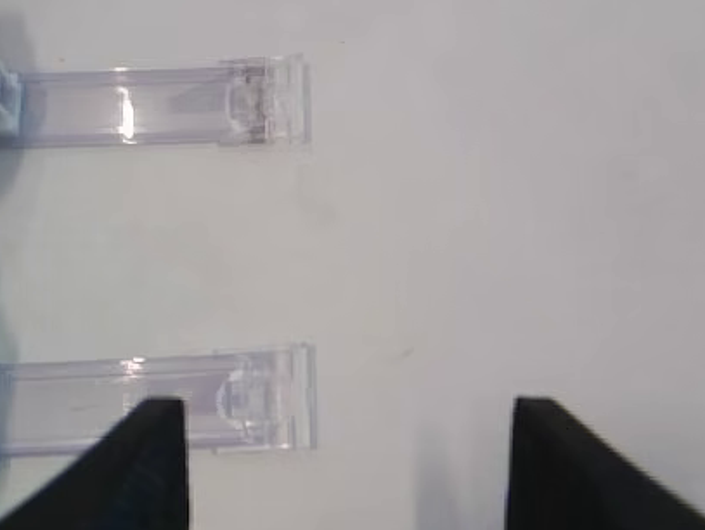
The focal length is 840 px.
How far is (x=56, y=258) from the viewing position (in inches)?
13.14

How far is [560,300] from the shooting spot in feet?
1.078

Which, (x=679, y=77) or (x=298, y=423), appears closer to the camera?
(x=298, y=423)

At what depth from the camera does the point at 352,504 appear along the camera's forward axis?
0.303 m

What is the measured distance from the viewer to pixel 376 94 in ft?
1.180

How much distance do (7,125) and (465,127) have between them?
0.187m

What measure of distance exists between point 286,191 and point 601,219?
12.7 centimetres

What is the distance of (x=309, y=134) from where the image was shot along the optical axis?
1.159 ft

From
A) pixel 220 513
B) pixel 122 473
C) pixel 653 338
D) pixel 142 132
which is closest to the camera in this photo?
pixel 122 473

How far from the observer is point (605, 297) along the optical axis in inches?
12.96

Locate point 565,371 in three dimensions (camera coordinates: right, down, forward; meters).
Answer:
(0.080, 0.040, 0.319)

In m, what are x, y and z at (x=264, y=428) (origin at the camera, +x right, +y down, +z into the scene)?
(-0.033, 0.061, 0.311)

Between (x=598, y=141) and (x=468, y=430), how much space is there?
0.436ft

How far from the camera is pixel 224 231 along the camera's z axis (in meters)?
0.338

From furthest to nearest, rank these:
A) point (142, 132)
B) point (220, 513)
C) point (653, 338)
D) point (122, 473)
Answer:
point (142, 132)
point (653, 338)
point (220, 513)
point (122, 473)

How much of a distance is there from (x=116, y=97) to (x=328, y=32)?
9.5 centimetres

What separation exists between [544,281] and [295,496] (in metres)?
0.126

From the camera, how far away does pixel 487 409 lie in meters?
0.314

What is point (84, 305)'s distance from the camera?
0.327 meters

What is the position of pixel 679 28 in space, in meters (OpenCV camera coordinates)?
(0.141, -0.102, 0.370)

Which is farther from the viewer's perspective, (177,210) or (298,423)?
(177,210)

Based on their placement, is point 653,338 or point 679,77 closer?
point 653,338

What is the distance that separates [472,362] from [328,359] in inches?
2.15
